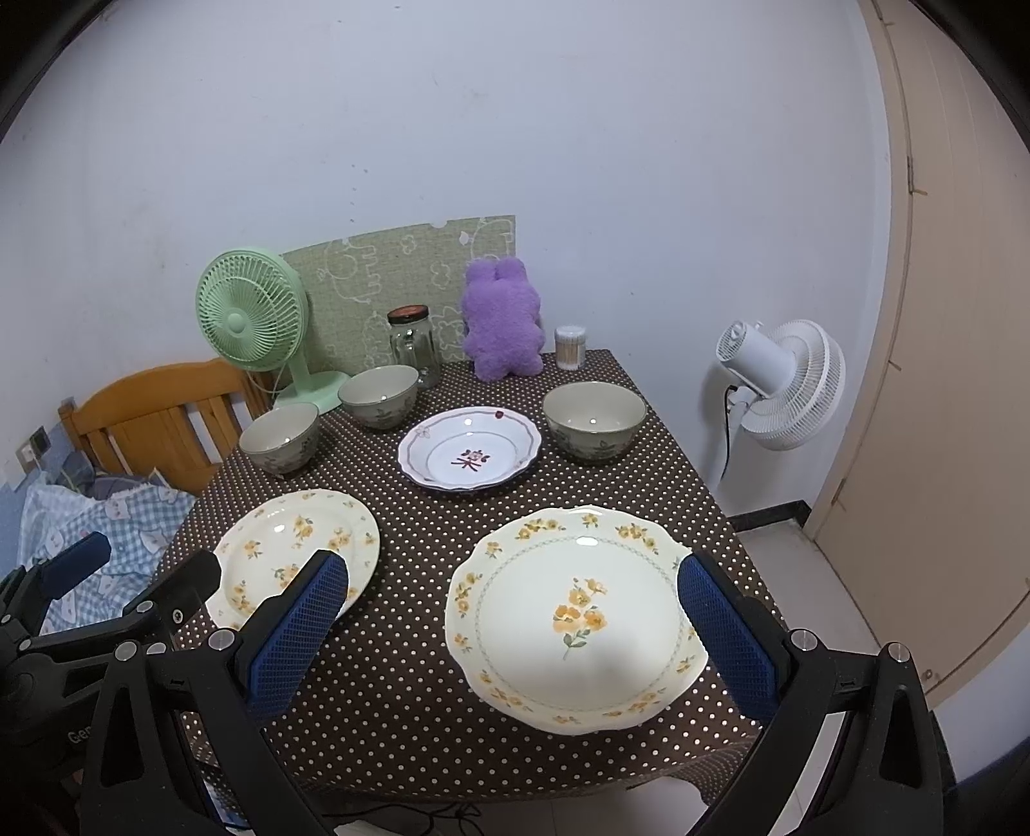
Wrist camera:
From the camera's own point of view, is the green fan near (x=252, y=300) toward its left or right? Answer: left
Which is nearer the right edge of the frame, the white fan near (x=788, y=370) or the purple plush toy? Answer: the white fan
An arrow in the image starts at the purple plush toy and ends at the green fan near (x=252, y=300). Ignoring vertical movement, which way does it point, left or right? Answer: left
